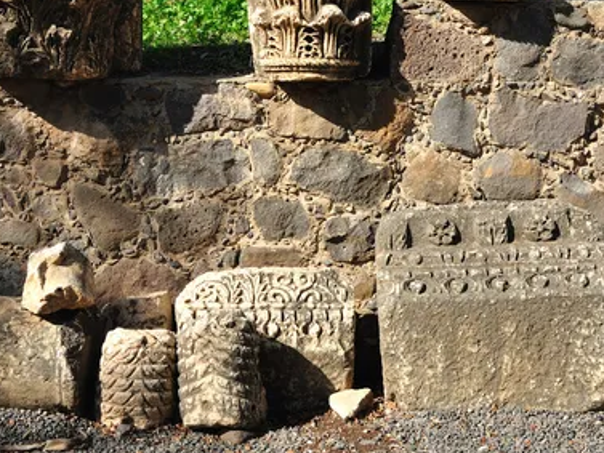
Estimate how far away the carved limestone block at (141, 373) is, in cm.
403.5
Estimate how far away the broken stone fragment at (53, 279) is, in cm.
412.1
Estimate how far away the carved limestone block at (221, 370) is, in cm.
402.3
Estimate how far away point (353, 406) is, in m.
4.219
